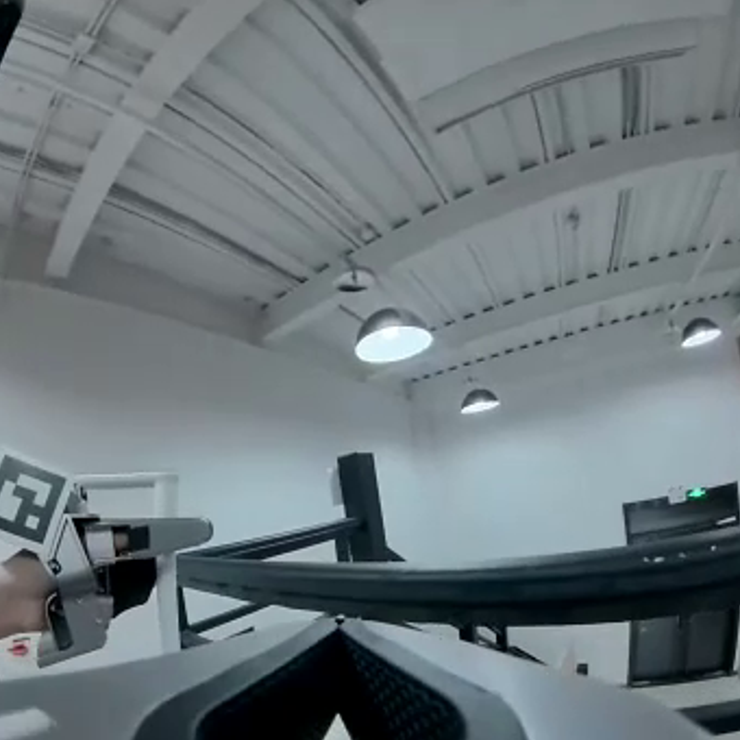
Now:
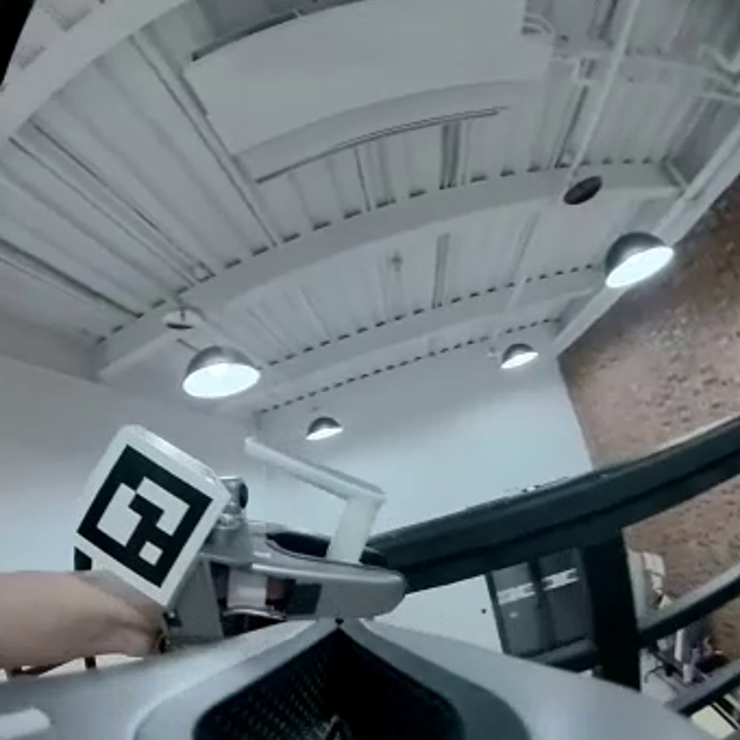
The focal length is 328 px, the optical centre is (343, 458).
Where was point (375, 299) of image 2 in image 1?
[549, 260]
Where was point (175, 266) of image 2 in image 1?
[341, 228]
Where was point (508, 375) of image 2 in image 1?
[684, 355]
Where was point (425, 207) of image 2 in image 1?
[605, 159]
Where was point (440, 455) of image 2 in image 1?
[602, 441]
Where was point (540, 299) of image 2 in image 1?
[724, 268]
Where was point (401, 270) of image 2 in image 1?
[578, 229]
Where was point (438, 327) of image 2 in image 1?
[611, 295]
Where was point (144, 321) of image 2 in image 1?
[308, 286]
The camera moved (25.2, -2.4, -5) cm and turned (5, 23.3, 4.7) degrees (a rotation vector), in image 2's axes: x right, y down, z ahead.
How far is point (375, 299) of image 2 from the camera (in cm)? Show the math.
Match in image 1: (549, 260)
Lens distortion: too large to triangulate
Depth ≈ 345.6 cm
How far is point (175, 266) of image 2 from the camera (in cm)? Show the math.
Match in image 1: (341, 228)
Lens distortion: too large to triangulate
Depth ≈ 216.8 cm
